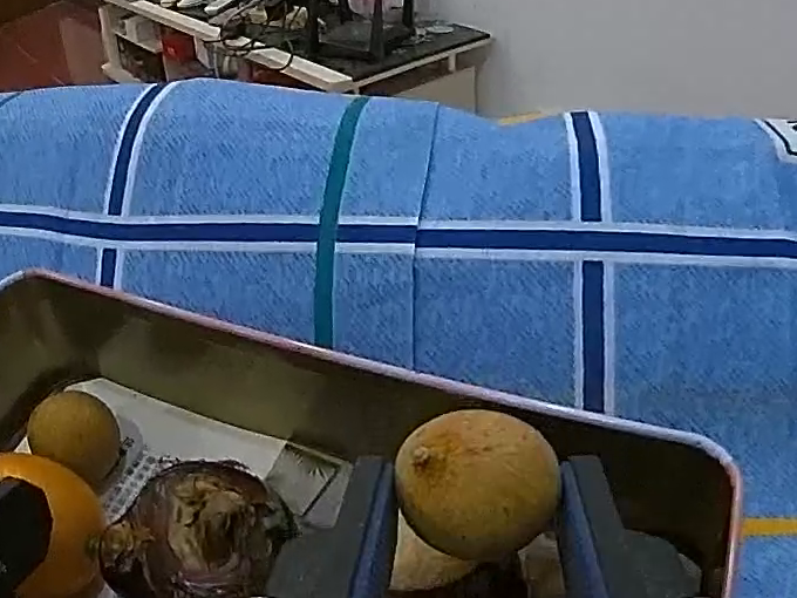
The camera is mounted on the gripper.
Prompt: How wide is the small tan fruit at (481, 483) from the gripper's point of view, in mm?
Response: 26

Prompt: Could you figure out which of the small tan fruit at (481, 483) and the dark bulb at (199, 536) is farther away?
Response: dark bulb

